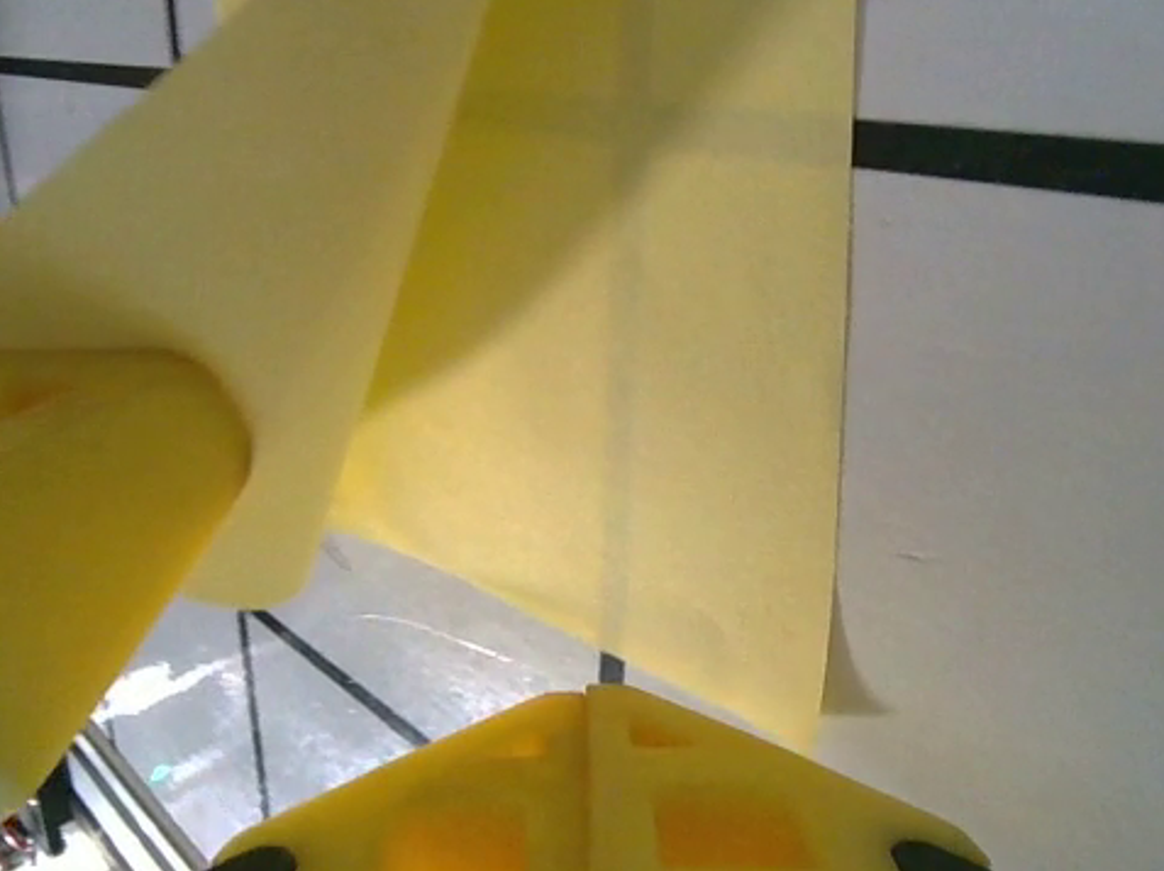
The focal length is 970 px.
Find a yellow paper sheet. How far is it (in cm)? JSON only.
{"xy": [511, 291], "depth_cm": 11.4}
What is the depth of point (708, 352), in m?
0.096
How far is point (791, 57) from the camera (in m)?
0.082
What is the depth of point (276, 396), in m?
0.091
